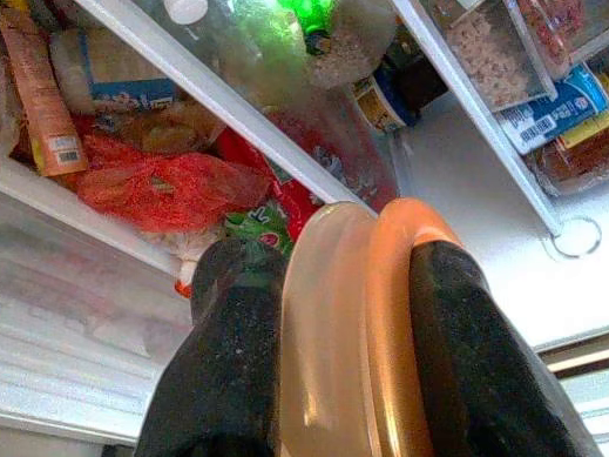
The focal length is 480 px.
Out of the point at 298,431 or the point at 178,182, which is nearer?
the point at 298,431

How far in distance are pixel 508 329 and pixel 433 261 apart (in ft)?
0.061

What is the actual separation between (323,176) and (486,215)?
0.740 ft

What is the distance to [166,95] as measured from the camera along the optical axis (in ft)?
1.644

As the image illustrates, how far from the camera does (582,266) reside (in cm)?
47.2

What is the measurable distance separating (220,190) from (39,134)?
0.173 metres

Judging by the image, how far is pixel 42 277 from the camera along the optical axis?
23.90 inches

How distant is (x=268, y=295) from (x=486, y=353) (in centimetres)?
3.3

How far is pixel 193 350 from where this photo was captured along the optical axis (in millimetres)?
65

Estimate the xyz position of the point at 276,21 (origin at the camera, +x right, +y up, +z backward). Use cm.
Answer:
(-3.3, 24.2, -56.9)

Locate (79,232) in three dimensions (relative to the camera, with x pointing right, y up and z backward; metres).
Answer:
(-0.233, -0.004, -0.498)

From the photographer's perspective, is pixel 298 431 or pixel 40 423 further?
pixel 40 423

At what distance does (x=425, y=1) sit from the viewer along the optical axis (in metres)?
0.277

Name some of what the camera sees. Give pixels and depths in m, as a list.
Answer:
- orange container (353,371): 0.070 m

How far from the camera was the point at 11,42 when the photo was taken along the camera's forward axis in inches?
16.02

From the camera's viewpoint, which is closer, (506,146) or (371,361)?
(371,361)

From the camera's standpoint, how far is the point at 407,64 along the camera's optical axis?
2.200 ft

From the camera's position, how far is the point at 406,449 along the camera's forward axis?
0.203 feet
